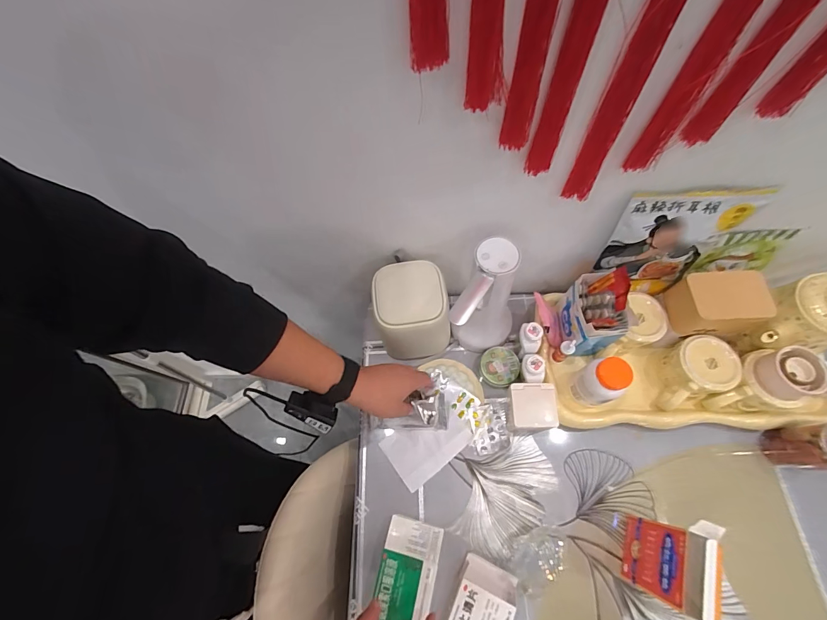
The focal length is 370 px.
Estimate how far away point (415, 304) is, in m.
0.582
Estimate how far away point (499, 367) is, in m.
0.645
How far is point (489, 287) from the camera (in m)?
0.542
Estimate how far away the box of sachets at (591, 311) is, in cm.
59.4
